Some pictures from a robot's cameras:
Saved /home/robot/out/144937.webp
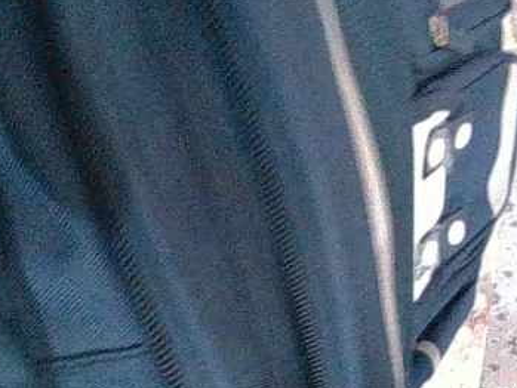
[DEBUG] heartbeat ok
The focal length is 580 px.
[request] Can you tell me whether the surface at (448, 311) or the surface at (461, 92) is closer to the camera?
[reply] the surface at (461, 92)
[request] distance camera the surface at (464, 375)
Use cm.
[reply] 59.7 cm
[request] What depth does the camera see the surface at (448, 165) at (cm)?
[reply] 33.8 cm
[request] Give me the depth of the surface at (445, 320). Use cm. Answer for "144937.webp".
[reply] 38.8 cm
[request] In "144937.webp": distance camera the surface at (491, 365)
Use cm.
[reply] 71.6 cm
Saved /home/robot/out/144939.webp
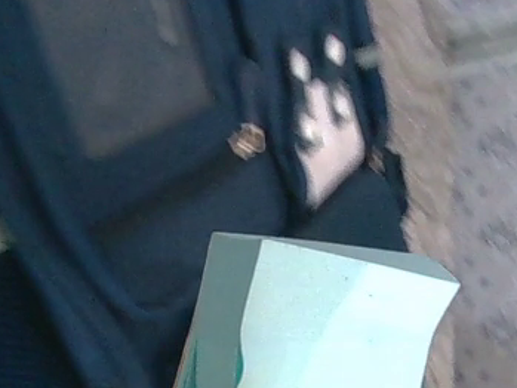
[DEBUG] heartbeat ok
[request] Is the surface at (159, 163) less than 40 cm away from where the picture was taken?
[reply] yes
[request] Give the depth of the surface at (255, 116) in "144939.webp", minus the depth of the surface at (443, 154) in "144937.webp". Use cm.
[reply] -4.5 cm
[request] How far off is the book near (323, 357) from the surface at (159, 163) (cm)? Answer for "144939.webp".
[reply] 14.4 cm
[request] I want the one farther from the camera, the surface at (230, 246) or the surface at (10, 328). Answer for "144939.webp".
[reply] the surface at (10, 328)
